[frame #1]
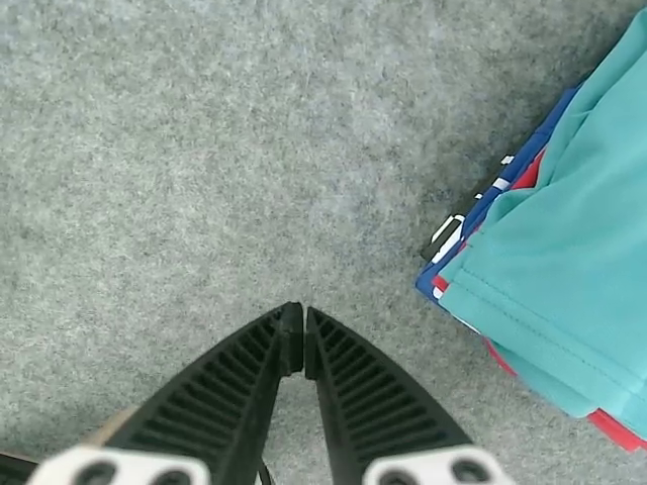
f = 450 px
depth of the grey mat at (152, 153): About 22.1 cm.
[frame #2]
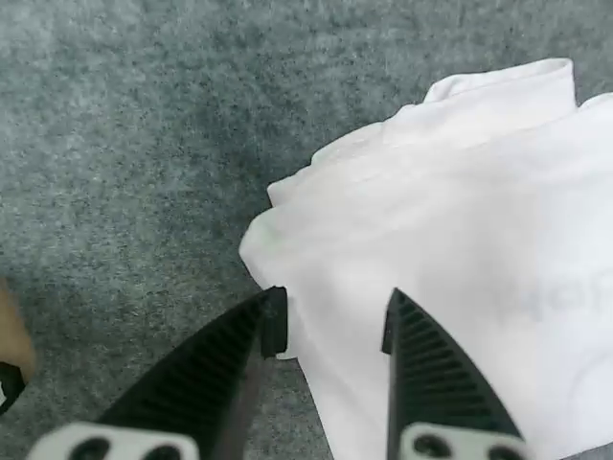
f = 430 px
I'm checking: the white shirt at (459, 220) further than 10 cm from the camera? Yes.
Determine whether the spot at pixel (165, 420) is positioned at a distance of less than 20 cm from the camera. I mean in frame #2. Yes.
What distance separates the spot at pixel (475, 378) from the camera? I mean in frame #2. About 9.3 cm.
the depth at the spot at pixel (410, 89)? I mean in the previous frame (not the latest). About 22.2 cm.
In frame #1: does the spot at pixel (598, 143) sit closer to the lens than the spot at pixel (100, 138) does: Yes.
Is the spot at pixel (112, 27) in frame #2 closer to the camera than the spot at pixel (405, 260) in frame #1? Yes.
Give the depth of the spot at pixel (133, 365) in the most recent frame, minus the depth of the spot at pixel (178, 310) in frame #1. -5.4 cm.
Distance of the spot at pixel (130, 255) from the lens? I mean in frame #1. About 23.3 cm.
